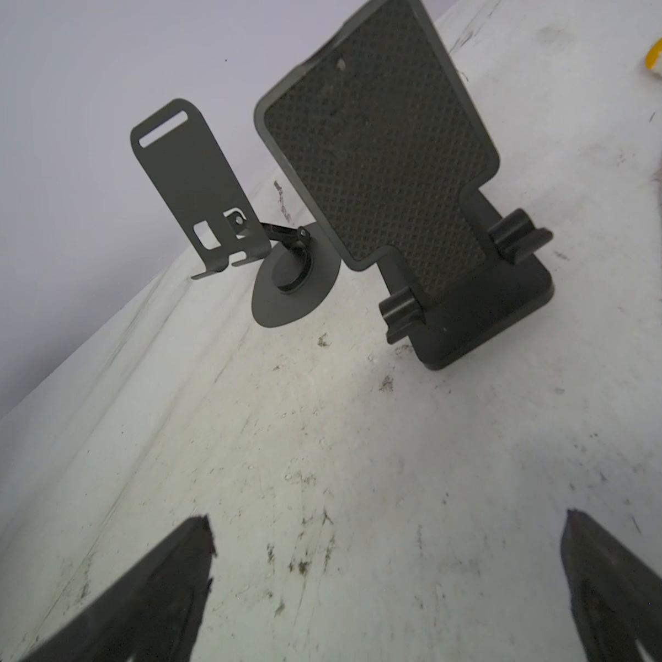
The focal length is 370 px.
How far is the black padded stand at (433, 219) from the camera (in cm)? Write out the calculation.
Actual size ≈ 12.5 cm
Edge pixels: (326, 45), (501, 329)
Size in pixels = √((501 − 326)² + (329 − 45)²) = 334 px
Distance from the camera = focal length × actual size / size in pixels = 370 × 12.5 / 334 = 13.8 cm
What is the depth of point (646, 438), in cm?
12.9
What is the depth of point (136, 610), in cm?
6.8
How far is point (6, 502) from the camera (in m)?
0.340
